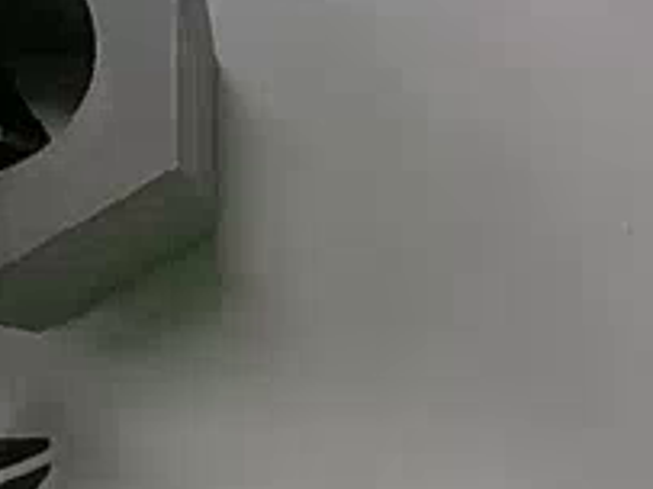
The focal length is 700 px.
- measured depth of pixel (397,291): 18.9 cm
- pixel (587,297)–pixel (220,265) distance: 10.2 cm
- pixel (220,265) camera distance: 19.3 cm
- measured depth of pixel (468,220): 19.4 cm
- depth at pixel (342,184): 19.7 cm
